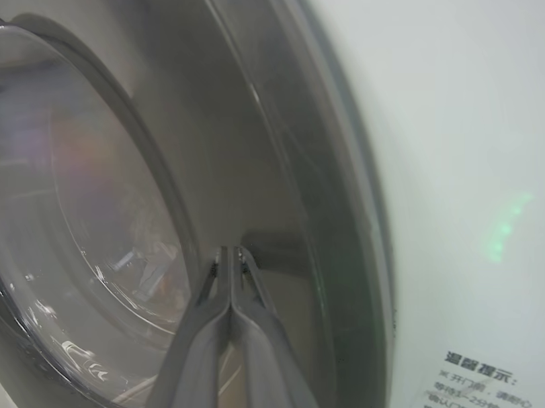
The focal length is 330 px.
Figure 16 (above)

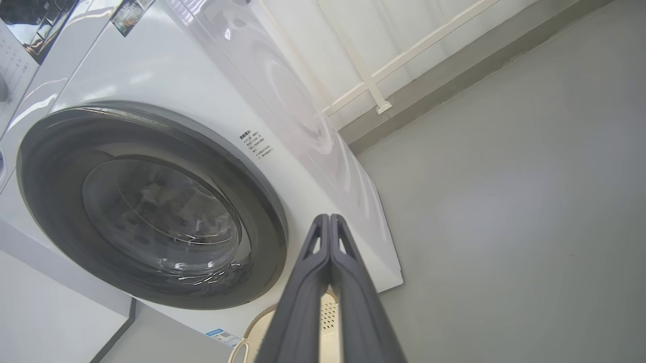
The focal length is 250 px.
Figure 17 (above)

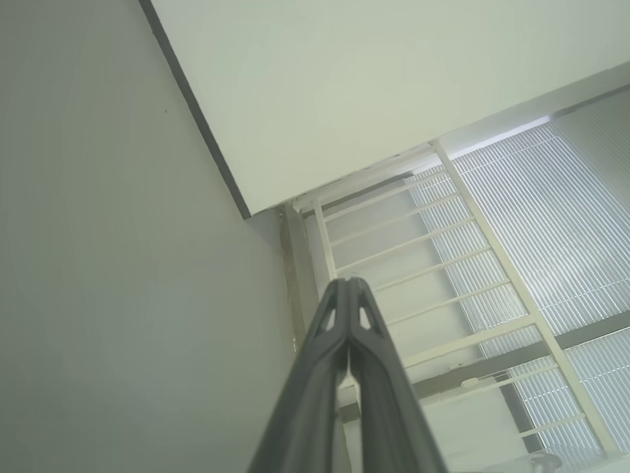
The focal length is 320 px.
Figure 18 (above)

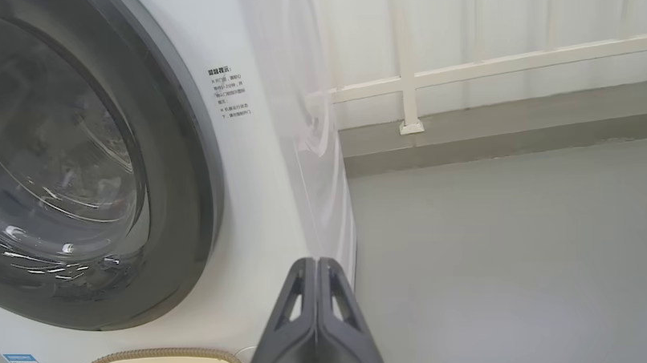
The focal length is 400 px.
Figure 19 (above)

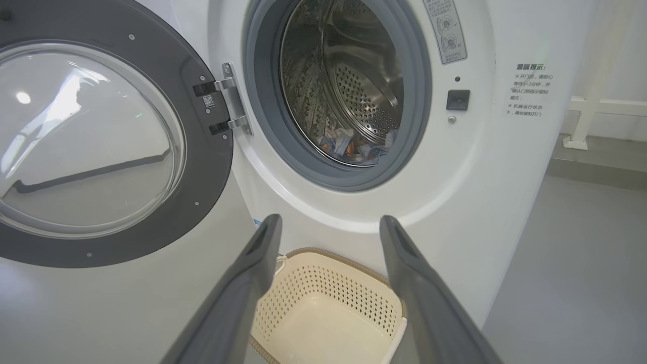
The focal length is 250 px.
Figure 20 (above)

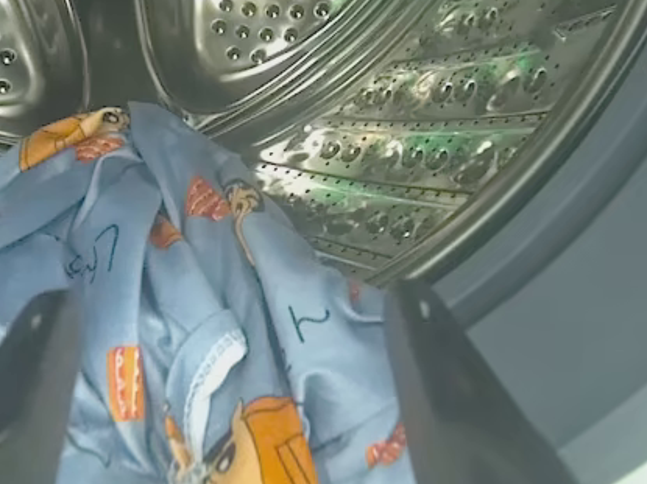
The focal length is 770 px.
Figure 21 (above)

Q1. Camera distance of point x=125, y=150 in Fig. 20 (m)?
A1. 0.377

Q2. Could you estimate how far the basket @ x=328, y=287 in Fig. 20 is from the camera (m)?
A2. 0.564

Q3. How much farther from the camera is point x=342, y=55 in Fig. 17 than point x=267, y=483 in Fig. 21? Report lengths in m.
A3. 0.870

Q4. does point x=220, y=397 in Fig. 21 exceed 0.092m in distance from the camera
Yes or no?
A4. Yes.

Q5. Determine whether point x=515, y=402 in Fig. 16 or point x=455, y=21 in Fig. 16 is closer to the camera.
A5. point x=455, y=21 in Fig. 16

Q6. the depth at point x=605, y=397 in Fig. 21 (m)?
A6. 0.173

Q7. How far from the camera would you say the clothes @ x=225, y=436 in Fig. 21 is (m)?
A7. 0.165

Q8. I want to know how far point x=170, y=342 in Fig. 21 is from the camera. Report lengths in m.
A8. 0.173

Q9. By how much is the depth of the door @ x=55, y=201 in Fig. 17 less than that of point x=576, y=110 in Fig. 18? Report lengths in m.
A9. 1.226

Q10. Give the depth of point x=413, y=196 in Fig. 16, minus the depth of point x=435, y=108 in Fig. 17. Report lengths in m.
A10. -0.937

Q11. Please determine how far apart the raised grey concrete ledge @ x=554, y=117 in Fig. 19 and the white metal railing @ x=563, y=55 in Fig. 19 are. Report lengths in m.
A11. 0.160

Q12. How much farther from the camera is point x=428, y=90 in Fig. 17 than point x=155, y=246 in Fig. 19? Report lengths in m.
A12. 0.612

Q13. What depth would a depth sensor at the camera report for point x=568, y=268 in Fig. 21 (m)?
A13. 0.181

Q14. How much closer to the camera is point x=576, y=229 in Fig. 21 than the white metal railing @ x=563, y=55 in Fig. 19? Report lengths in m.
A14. 0.881

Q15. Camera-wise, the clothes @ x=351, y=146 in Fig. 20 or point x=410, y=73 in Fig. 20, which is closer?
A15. point x=410, y=73 in Fig. 20

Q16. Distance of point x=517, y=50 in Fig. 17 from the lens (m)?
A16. 0.908

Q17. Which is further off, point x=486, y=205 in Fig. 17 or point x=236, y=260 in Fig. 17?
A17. point x=486, y=205 in Fig. 17

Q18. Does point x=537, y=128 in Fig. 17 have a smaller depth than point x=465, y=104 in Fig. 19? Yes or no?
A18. Yes.

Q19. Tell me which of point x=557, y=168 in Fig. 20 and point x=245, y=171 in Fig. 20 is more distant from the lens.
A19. point x=557, y=168 in Fig. 20

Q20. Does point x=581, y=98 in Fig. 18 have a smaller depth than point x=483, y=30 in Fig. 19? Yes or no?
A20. No.

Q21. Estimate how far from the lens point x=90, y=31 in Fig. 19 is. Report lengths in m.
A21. 0.312

